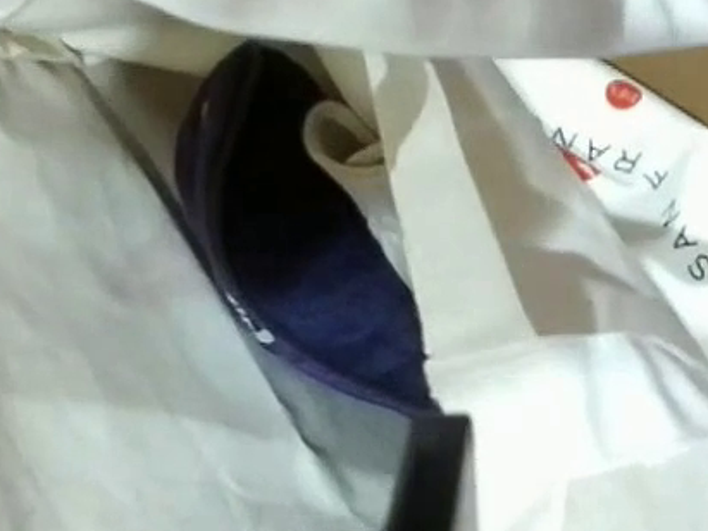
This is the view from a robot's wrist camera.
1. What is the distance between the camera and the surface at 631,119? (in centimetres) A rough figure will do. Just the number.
46
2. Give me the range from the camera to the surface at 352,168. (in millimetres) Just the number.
410
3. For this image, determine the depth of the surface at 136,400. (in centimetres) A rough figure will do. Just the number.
45
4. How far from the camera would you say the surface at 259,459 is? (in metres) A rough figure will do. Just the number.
0.47
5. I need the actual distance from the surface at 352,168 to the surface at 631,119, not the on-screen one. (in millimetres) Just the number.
117
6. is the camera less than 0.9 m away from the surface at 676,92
Yes.
